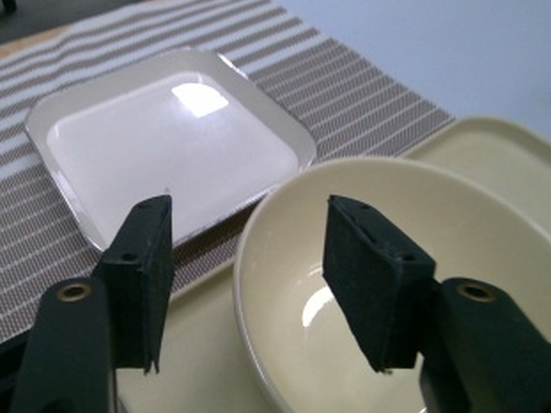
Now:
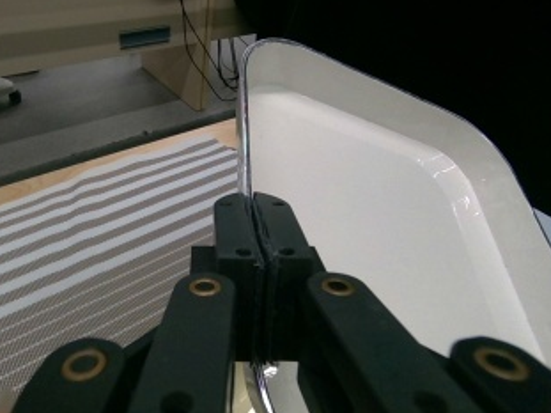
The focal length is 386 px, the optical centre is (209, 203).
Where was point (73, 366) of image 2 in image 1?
on the gripper
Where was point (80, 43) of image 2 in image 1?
out of view
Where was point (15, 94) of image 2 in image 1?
[8, 0]
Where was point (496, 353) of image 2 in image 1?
on the gripper
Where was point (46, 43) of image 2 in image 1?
out of view
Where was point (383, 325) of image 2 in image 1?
on the gripper
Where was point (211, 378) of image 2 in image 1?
on the gripper
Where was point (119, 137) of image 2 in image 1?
hidden
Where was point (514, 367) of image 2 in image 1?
on the gripper
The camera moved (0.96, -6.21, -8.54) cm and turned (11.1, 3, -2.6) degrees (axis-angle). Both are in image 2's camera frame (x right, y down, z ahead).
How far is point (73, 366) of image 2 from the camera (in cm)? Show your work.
Same point in image 1: it moves with the camera, so can't triangulate
Depth by eye ~ 5.8 cm
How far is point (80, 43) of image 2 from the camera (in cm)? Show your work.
Same point in image 1: out of view, so can't triangulate
Depth by eye ~ 134.7 cm
